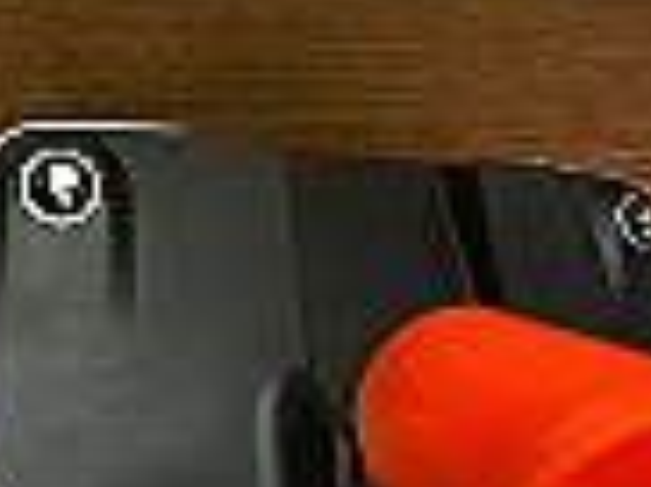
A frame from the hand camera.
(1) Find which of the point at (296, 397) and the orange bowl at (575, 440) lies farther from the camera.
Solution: The point at (296, 397) is deeper.
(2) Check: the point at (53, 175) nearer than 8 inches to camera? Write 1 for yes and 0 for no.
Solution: 0
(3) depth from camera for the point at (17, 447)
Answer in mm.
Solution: The camera is 389 millimeters from the point at (17, 447).
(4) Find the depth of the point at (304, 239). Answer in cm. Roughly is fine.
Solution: It's 57 centimeters away.
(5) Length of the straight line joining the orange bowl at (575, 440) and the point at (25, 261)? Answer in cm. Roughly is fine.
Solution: That's roughly 39 centimeters.
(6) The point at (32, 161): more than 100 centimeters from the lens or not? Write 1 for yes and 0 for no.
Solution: 0
